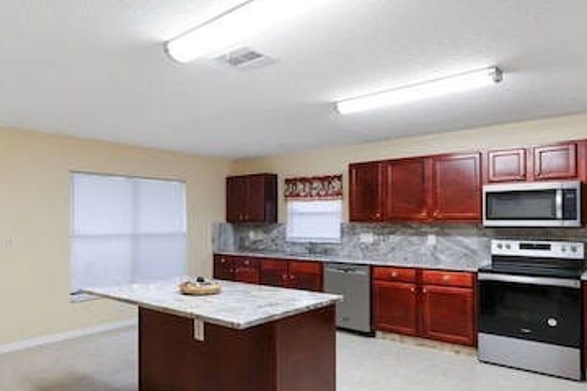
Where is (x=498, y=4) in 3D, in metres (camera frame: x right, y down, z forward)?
(0.90, -0.86, 2.24)

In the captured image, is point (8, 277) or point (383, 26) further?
point (8, 277)

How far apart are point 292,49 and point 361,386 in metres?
2.63

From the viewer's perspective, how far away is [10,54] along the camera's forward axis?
244cm

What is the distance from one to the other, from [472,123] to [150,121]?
10.5ft

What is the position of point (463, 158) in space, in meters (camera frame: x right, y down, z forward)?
(1.70, -0.36, 4.93)

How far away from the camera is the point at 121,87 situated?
3.14 m

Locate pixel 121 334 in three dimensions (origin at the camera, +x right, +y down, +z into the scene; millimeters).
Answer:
(-2048, 1655, 4926)

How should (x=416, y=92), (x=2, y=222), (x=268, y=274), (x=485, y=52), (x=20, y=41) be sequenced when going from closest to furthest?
(x=20, y=41) < (x=485, y=52) < (x=416, y=92) < (x=2, y=222) < (x=268, y=274)

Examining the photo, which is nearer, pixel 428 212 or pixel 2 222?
pixel 2 222

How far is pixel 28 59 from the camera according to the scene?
8.31 ft

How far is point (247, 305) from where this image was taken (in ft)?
7.86

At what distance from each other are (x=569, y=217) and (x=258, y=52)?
10.6 ft

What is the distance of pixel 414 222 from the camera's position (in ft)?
17.7

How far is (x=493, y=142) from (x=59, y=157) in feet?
15.3

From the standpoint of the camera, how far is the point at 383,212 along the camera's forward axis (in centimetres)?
542

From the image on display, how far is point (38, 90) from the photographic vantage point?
312cm

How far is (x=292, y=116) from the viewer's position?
14.0 feet

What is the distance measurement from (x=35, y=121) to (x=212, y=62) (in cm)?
240

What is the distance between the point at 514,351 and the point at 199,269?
4.05 m

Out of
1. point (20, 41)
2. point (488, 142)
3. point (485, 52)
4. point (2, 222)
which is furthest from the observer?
point (488, 142)

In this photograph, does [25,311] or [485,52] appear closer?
[485,52]

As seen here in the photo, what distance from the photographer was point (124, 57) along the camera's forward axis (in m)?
2.58
